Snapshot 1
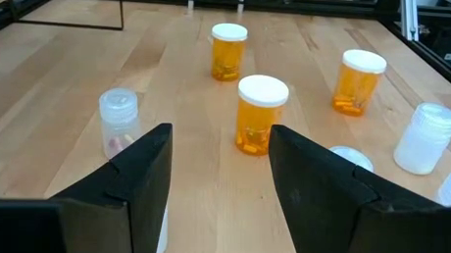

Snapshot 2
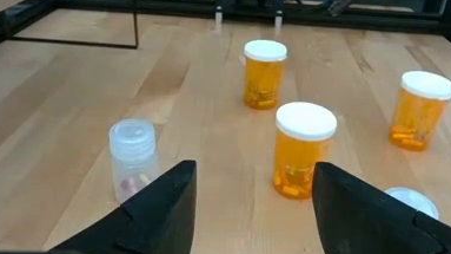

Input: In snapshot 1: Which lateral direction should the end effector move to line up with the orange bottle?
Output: right
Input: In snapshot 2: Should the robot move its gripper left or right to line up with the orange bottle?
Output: right
